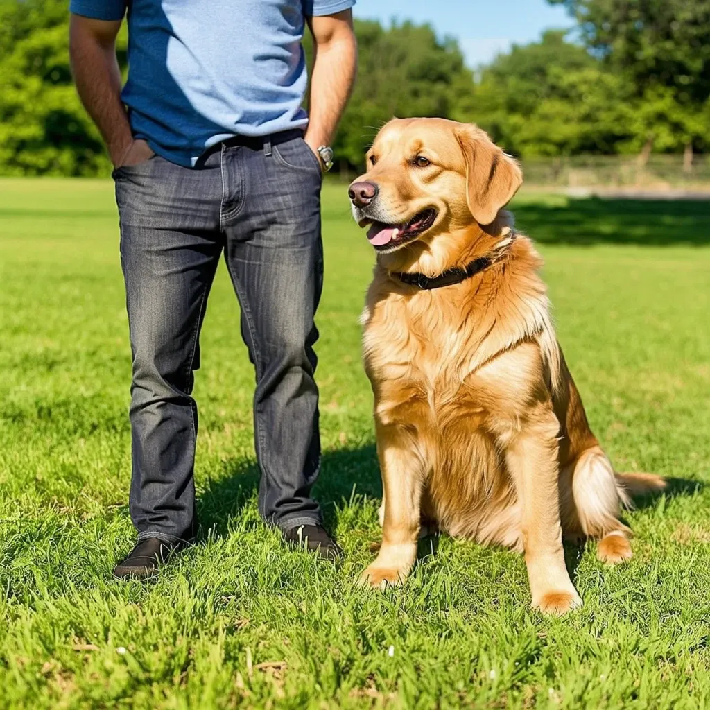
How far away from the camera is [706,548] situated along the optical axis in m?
3.67

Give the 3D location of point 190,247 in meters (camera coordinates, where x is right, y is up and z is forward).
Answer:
(-0.63, 0.41, 3.29)

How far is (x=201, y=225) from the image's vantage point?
3270 mm

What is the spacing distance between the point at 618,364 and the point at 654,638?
6.25 m

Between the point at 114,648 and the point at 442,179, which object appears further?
the point at 442,179

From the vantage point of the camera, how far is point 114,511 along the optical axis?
3.79 meters

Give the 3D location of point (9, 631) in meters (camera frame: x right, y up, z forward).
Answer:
(-0.98, -0.79, 2.45)

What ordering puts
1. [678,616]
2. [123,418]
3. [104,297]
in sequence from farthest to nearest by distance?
[104,297], [123,418], [678,616]

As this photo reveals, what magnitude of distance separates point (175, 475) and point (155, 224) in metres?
0.98

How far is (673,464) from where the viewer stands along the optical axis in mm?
5305

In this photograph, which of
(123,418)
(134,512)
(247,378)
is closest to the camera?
(134,512)

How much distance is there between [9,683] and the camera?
2184mm

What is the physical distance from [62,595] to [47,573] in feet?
0.96

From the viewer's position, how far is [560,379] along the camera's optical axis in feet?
11.8

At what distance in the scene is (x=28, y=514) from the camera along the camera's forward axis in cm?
364

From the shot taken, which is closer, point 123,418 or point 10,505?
point 10,505

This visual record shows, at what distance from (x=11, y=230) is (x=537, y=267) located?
19854 millimetres

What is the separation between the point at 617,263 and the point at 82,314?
13.9 meters

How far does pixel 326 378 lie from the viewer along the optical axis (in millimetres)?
7301

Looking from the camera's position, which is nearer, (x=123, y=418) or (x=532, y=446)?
(x=532, y=446)

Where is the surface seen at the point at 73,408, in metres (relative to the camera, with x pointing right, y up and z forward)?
(-1.76, -0.33, 5.38)

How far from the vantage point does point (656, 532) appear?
392 cm

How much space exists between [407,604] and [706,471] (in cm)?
298
